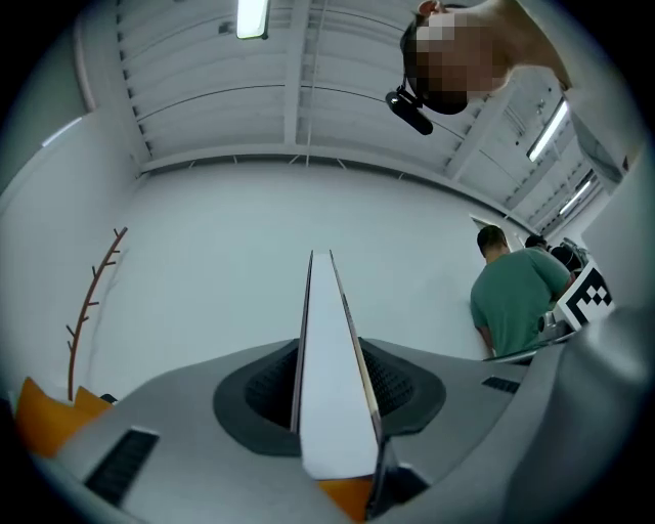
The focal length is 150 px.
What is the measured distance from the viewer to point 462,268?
1.02 metres

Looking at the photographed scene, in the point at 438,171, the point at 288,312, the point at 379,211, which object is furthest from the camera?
the point at 438,171

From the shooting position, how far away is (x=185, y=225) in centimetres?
90.0

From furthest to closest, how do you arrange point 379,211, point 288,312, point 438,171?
point 438,171, point 379,211, point 288,312

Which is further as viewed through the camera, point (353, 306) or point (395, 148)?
point (395, 148)

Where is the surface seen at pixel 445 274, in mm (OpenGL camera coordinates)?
(870, -82, -960)

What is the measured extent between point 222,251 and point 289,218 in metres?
0.49

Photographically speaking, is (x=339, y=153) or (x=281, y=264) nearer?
(x=281, y=264)

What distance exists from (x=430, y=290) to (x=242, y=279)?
1.13 m

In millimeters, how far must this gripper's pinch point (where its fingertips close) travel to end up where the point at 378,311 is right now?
736

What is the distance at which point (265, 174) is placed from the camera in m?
1.32

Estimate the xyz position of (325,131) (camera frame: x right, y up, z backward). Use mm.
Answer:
(2, 1367, -1318)

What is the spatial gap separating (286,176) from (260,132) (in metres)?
0.63

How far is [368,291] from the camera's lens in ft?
2.71

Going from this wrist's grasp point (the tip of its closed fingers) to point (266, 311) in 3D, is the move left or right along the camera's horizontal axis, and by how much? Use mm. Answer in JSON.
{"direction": "left", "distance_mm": 292}

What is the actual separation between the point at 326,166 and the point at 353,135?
44.4 cm

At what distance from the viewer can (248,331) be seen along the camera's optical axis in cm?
64.1

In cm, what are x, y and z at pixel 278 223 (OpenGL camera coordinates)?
(-31.8, 27.2, -101.2)

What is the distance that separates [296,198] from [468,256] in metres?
1.60

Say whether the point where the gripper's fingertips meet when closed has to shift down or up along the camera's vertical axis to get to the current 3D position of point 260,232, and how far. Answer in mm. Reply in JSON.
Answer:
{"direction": "up", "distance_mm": 252}

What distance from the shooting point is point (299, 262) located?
871mm

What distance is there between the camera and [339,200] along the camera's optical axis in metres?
1.23

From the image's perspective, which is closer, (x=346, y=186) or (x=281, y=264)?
(x=281, y=264)

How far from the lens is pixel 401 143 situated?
1.40 meters

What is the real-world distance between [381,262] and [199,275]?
109.0 cm

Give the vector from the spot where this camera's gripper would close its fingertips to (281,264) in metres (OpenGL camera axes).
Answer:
(-0.253, 0.047, -0.741)

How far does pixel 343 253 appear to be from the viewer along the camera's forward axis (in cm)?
94.2
